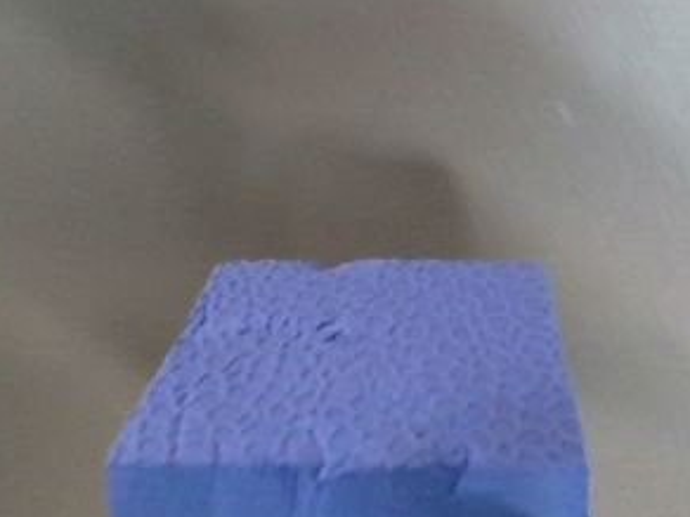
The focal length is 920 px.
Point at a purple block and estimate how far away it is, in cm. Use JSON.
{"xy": [348, 470], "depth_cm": 10.4}
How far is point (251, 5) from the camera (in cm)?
21.3
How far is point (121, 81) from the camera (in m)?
0.219
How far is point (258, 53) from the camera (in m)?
0.215
